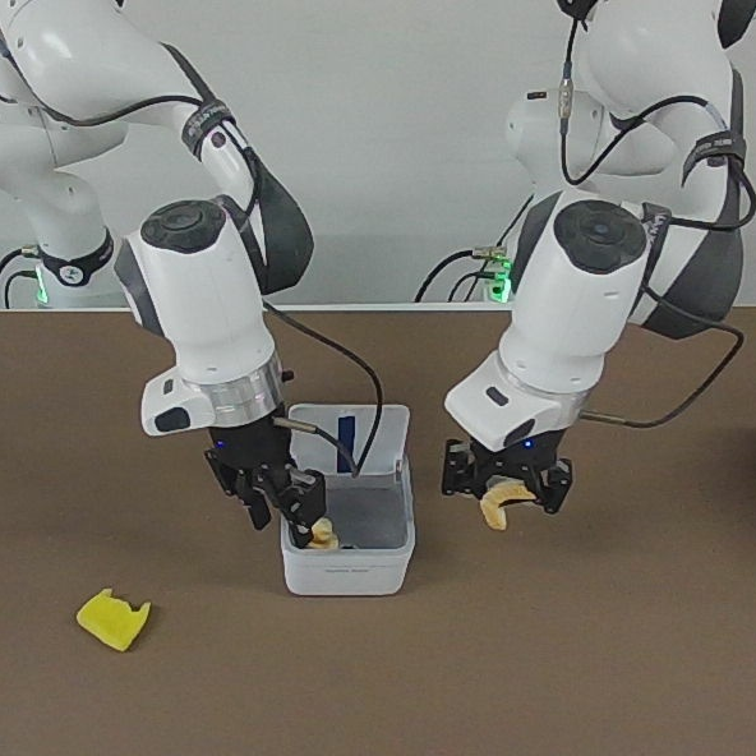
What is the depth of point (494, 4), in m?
1.489
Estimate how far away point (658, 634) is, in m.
0.931
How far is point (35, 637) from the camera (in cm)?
91.7
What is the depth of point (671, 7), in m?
0.680
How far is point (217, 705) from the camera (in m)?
0.876
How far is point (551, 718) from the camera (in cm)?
87.4
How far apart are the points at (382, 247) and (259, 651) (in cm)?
130.1
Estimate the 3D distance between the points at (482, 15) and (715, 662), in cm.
124.3
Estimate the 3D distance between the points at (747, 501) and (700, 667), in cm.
26.4
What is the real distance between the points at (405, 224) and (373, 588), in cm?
122.0
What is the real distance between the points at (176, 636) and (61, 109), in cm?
57.3
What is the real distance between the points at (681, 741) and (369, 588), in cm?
37.9
